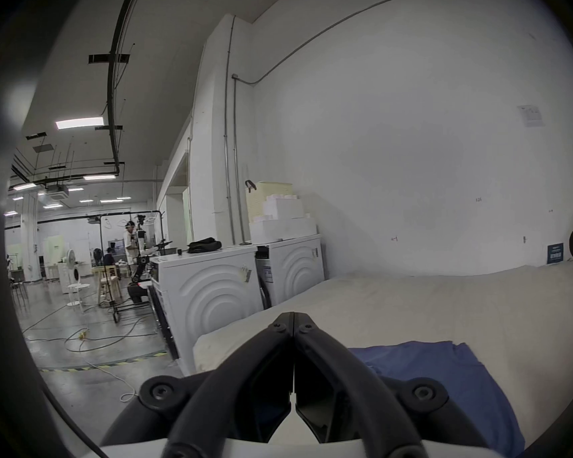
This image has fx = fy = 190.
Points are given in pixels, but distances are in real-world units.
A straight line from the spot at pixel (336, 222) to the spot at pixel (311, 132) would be 0.9 meters long.
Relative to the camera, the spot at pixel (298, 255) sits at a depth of 1.4 meters.
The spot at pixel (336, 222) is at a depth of 1.6 meters.
